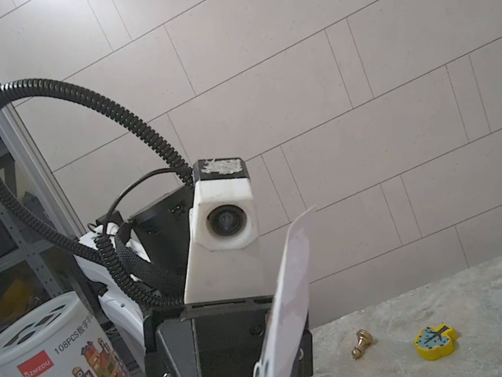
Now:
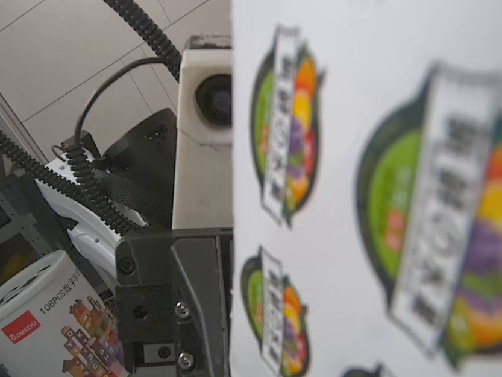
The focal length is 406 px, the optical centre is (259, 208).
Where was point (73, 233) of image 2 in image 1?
[103, 298]
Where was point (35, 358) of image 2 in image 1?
out of view
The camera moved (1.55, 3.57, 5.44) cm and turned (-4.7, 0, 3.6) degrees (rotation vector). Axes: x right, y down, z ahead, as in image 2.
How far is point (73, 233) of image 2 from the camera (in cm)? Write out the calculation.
Match in image 1: (103, 298)
Lens distortion: small, but non-square pixels can throw off triangulation
Depth by eye ~ 38.2 cm
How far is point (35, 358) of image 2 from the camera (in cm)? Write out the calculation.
Match in image 1: out of view, so can't triangulate
Depth by eye ~ 63.4 cm
